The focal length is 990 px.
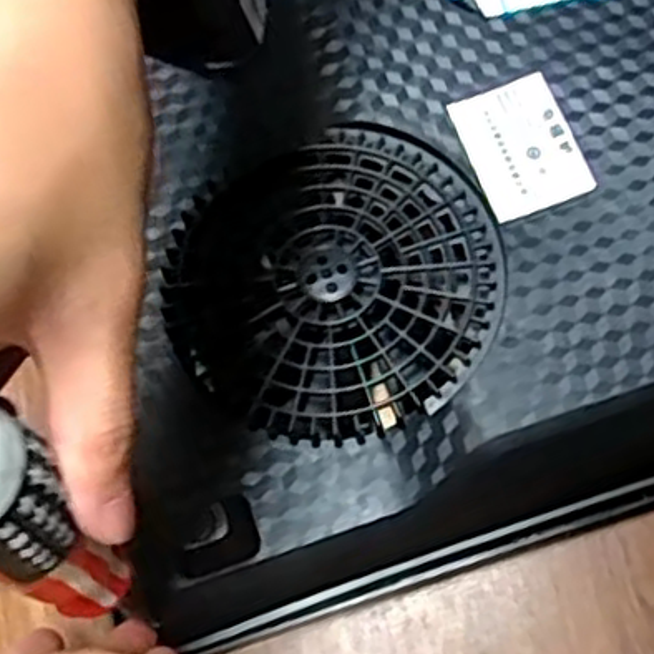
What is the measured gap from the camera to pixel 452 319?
36.4 centimetres

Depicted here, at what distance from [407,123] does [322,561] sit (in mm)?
173

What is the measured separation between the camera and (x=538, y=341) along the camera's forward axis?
0.354 m

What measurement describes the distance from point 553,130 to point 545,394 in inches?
4.27

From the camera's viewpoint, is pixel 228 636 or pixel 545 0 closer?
pixel 228 636

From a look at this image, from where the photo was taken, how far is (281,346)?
14.35 inches

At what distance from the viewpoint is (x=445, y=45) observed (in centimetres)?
40.5

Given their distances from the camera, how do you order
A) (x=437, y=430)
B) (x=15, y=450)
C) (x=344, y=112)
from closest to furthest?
(x=15, y=450)
(x=437, y=430)
(x=344, y=112)

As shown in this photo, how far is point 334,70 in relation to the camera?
16.04 inches

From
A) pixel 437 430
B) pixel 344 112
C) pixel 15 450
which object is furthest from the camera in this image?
pixel 344 112

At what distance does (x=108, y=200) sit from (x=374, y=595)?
22.1 centimetres

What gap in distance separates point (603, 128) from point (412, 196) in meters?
0.079

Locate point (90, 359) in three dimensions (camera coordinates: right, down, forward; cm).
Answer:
(-5.0, 0.7, 21.5)

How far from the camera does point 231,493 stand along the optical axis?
0.359 m

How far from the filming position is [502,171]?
0.384 m

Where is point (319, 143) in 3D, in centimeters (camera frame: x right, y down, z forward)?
(-0.2, -7.2, 40.0)

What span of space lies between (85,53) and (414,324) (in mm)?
189

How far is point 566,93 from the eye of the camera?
39.2 centimetres

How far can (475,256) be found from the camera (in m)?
0.373

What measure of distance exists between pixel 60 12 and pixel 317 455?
200 millimetres

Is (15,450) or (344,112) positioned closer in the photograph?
(15,450)

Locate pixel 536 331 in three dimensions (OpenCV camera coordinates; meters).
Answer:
(0.077, 0.002, 0.356)

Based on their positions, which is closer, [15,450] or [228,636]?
[15,450]
